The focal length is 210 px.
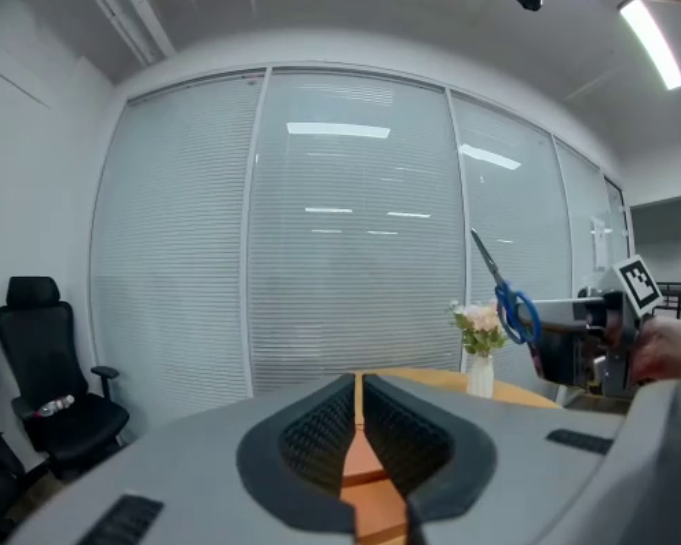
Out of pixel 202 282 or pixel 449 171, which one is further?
pixel 449 171

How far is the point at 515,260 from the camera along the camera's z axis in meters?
1.01

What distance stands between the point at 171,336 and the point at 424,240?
1348mm

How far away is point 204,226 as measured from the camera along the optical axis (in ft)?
2.90

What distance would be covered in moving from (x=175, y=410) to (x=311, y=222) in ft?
4.12

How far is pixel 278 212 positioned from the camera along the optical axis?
0.92 m

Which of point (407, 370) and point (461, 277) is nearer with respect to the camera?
point (407, 370)

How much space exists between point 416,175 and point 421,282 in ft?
1.80

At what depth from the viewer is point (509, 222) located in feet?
3.32

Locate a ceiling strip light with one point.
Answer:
[652,43]

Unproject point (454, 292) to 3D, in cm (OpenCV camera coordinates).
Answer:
(58.4, 10.2, 97.4)

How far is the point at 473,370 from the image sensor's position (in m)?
0.48

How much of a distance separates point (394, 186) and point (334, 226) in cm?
35.7

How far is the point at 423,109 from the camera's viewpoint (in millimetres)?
981

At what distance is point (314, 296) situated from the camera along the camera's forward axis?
0.92 meters

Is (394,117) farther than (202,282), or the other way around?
(394,117)

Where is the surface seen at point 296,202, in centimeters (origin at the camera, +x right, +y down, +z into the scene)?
(-20.3, -32.0, 92.2)

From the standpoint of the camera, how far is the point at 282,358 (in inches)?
35.77
